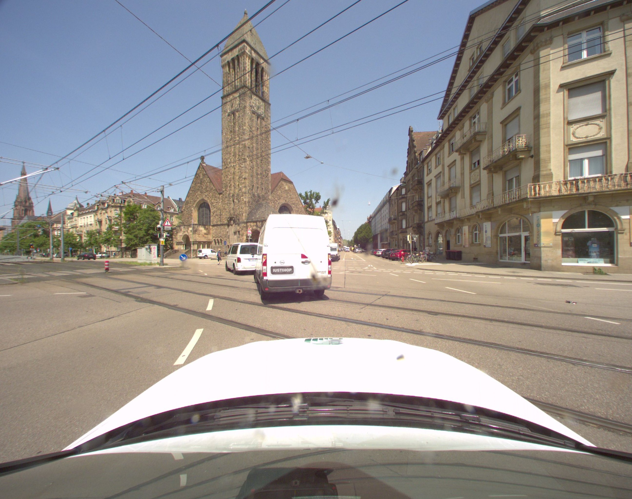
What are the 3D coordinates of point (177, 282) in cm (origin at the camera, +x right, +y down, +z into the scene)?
(-676, 161, 1122)

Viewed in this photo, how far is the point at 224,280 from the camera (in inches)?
459

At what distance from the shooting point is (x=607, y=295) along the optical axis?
767cm

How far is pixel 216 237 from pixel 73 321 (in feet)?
155

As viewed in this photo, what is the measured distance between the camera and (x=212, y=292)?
857cm

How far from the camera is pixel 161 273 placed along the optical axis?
16027 mm

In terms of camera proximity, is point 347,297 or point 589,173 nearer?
point 347,297

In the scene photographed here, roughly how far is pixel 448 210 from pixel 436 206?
13.9 ft

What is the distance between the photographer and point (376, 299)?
6.85 meters

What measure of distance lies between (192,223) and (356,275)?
2010 inches

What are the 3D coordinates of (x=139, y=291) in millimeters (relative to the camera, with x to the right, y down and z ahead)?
(-6818, 1601, 8913)

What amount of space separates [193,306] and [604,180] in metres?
21.7

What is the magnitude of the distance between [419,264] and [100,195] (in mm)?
28251

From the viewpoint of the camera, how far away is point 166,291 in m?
8.83

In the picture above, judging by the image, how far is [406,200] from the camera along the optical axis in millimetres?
49349

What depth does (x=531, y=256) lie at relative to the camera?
1606cm

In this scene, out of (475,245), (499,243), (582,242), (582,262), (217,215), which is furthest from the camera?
(217,215)

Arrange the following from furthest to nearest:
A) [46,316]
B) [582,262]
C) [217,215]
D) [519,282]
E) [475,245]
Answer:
1. [217,215]
2. [475,245]
3. [582,262]
4. [519,282]
5. [46,316]

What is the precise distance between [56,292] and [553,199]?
25671 mm

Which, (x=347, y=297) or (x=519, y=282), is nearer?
(x=347, y=297)

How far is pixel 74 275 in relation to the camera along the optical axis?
15101 mm

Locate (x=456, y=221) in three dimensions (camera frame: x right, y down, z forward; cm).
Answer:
(1460, -282, 2548)

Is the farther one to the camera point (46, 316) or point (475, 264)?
point (475, 264)
